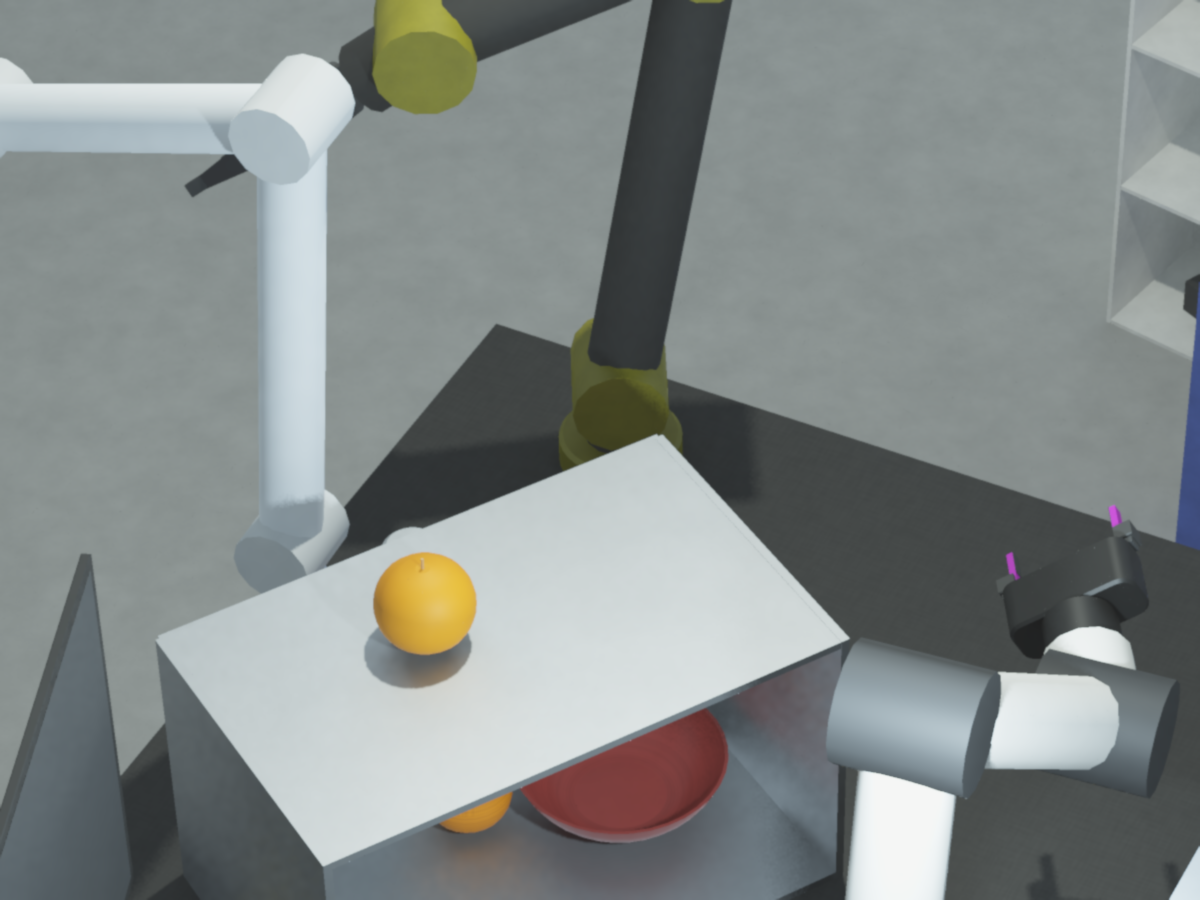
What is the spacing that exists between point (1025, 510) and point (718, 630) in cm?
60.1

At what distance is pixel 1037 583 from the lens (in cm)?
349.5

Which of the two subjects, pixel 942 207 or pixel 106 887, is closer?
pixel 106 887

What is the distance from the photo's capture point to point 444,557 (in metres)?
3.474

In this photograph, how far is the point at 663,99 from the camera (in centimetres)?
376.8

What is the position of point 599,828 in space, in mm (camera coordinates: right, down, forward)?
(0, 324, 3710)

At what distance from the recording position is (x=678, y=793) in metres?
3.738

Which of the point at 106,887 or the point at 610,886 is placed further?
the point at 610,886

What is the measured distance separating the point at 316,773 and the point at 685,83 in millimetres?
736

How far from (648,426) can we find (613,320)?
11.7cm

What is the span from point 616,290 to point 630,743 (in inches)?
16.64

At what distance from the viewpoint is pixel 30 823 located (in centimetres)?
313.7

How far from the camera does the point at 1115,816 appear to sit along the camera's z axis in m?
3.727

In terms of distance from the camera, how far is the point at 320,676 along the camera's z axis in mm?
3476

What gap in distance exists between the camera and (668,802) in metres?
3.732

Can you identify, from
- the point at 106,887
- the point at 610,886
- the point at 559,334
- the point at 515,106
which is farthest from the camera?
the point at 515,106

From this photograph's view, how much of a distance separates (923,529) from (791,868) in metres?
0.452

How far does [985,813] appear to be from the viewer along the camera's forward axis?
373.2cm

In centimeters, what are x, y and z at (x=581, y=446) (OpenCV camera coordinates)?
(-1.7, -0.3, 404.7)

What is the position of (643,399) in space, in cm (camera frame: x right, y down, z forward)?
(4.0, -4.6, 397.3)

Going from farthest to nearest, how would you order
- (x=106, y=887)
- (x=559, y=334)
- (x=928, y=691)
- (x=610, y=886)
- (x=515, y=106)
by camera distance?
(x=515, y=106) → (x=559, y=334) → (x=610, y=886) → (x=106, y=887) → (x=928, y=691)

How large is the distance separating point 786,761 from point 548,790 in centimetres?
21.1
